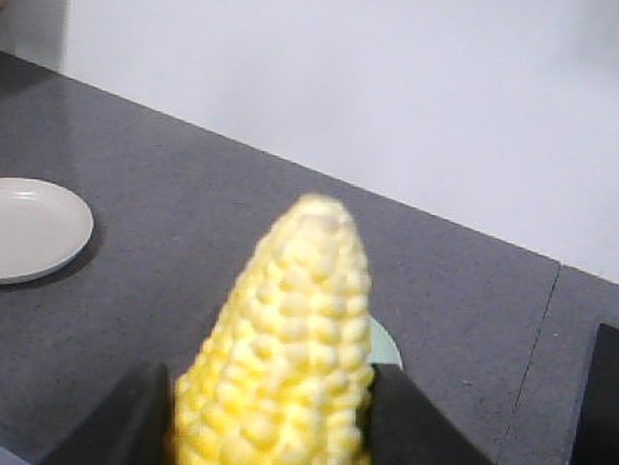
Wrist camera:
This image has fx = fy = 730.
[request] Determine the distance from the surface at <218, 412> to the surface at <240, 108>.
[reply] Roughly 104.2 centimeters.
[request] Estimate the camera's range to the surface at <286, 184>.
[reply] Roughly 106.6 centimeters.
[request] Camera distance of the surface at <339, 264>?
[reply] Roughly 11.4 centimeters.
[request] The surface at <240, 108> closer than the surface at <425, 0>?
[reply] No.
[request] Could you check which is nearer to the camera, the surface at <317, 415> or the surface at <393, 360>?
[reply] The surface at <317, 415>.
